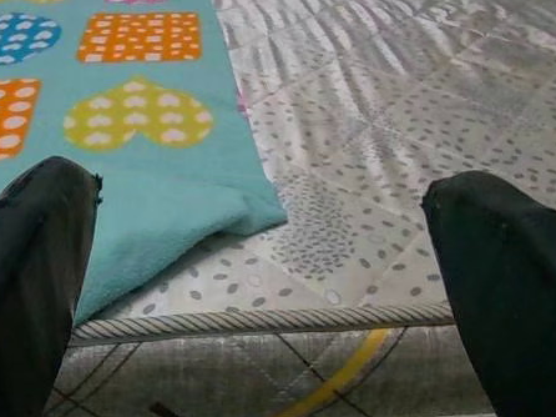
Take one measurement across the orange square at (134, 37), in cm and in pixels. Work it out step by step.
Actual size ~ 13.9 cm
Edge pixels: (81, 38), (199, 36)
Apparent size = sqrt((199 - 81)**2 + (38 - 36)**2) = 118 px
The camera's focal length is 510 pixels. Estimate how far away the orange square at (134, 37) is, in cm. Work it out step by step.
Distance from the camera = focal length * actual size / apparent size = 510 * 13.9 / 118 = 60.1 cm
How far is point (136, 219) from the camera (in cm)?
32.7
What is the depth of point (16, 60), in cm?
54.3
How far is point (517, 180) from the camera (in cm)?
40.9
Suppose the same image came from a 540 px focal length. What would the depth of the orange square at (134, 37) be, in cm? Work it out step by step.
Distance from the camera = focal length * actual size / apparent size = 540 * 13.9 / 118 = 63.6 cm
